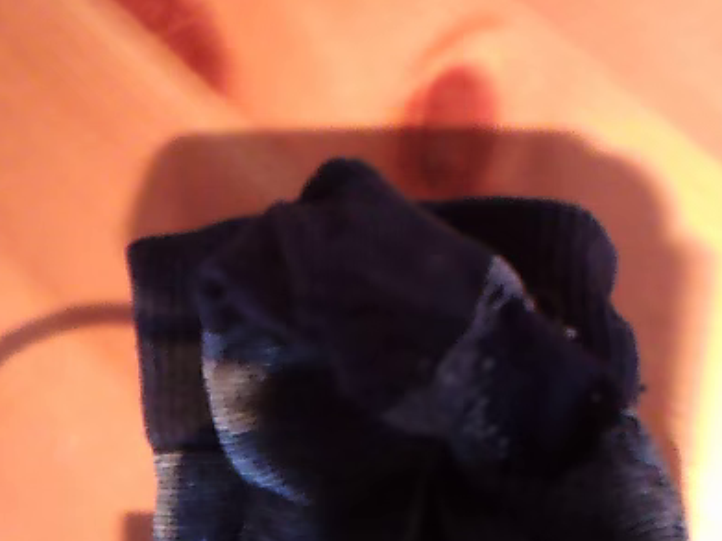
Operator: camera distance: pixel (558,222) less than pixel (266,180)?
Robot: yes
Operator: If you stretched a string from pixel (558,222) straight to pixel (204,482), how long would it be in centimeters?
Robot: The segment joining pixel (558,222) and pixel (204,482) has a length of 7.2 cm.
Operator: Estimate depth: pixel (240,117). Measure in centimeters.
Robot: Pixel (240,117) lies at roughly 15.4 cm from the camera.
Operator: How far is pixel (647,222) from me, looking through this camera in centimeters?
Robot: From the lens, pixel (647,222) is about 13.6 cm away.
Operator: Not the pixel distance, the real one: how far is pixel (224,87) from pixel (240,117) in centimeters?
Robot: The distance of pixel (224,87) from pixel (240,117) is about 0.6 cm.
Operator: If I drew a straight line from pixel (266,180) to pixel (647,222), how long would it be in centimeters?
Robot: Taking depth into account, pixel (266,180) and pixel (647,222) are 6.6 cm apart.
